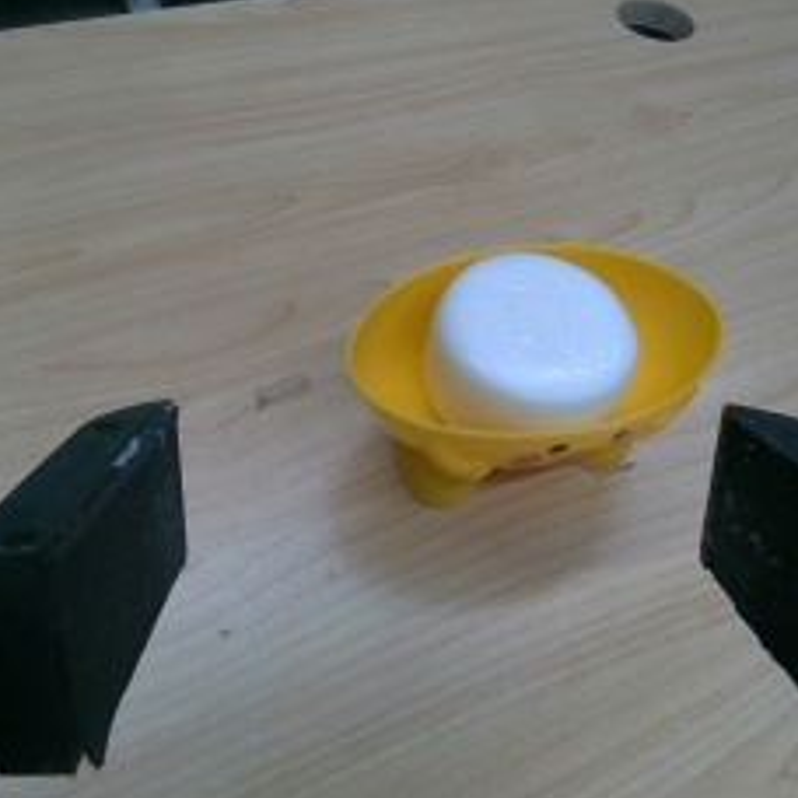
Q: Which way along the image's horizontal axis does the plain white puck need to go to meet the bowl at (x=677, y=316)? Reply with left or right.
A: right
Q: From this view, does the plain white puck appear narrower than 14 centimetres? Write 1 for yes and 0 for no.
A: 1
